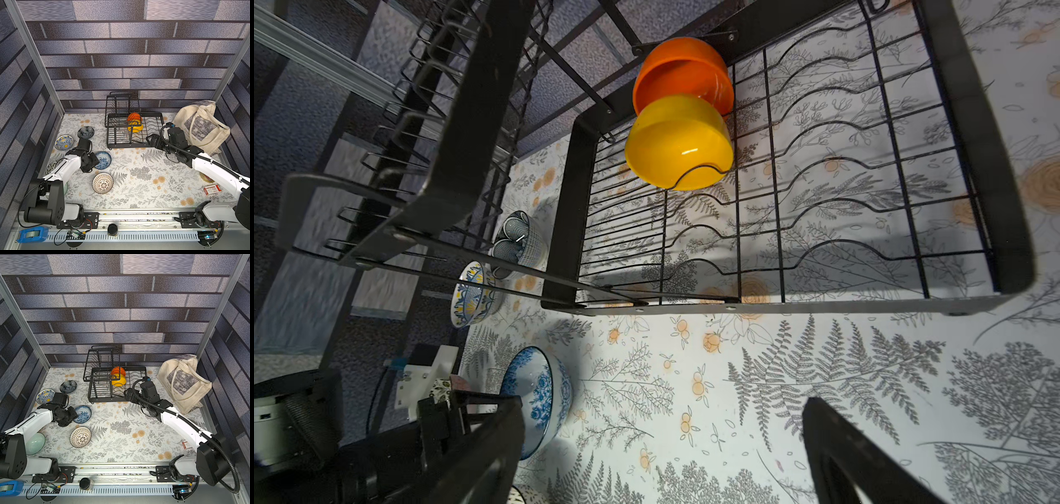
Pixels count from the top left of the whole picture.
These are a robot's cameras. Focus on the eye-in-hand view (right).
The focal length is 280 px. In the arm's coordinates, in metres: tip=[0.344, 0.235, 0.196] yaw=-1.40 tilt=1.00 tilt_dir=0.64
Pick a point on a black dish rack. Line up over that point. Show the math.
Black dish rack: pixel (993, 175)
Going straight down, the gripper lands at: (790, 394)
Gap right in the picture ≈ 0.143 m
Gap up in the picture ≈ 0.116 m
Picture right, in the arm's axes = (cos(yaw), sin(yaw)) = (cos(-1.40), sin(-1.40)) = (0.170, -0.985)
Picture up, in the arm's axes = (-sin(yaw), cos(yaw)) = (0.985, 0.170)
Move = gap right · picture right + gap up · picture up = 0.143 · (0.170, -0.985) + 0.116 · (0.985, 0.170) = (0.139, -0.121) m
New position = tip + move = (0.344, 0.235) + (0.139, -0.121) = (0.483, 0.114) m
Length of the move = √(0.139² + (-0.121)²) = 0.184 m
Lined up to begin with (within 0.02 m)? 0.184 ≥ 0.02, so no
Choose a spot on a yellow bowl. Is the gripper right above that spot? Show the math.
Yellow bowl: pixel (677, 143)
Going straight down, the gripper lands at: (790, 394)
Gap right in the picture ≈ -0.066 m
Gap up in the picture ≈ 0.232 m
Picture right, in the arm's axes = (cos(yaw), sin(yaw)) = (cos(-1.40), sin(-1.40)) = (0.170, -0.985)
Picture up, in the arm's axes = (-sin(yaw), cos(yaw)) = (0.985, 0.170)
Move = gap right · picture right + gap up · picture up = -0.066 · (0.170, -0.985) + 0.232 · (0.985, 0.170) = (0.217, 0.104) m
New position = tip + move = (0.344, 0.235) + (0.217, 0.104) = (0.561, 0.339) m
Length of the move = √(0.217² + 0.104²) = 0.241 m
Lined up (within 0.02 m)? 0.241 ≥ 0.02, so no
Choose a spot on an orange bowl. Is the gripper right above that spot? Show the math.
Orange bowl: pixel (680, 70)
Going straight down, the gripper lands at: (790, 394)
Gap right in the picture ≈ -0.051 m
Gap up in the picture ≈ 0.312 m
Picture right, in the arm's axes = (cos(yaw), sin(yaw)) = (cos(-1.40), sin(-1.40)) = (0.170, -0.985)
Picture up, in the arm's axes = (-sin(yaw), cos(yaw)) = (0.985, 0.170)
Move = gap right · picture right + gap up · picture up = -0.051 · (0.170, -0.985) + 0.312 · (0.985, 0.170) = (0.299, 0.103) m
New position = tip + move = (0.344, 0.235) + (0.299, 0.103) = (0.643, 0.338) m
Length of the move = √(0.299² + 0.103²) = 0.316 m
Lined up (within 0.02 m)? 0.316 ≥ 0.02, so no
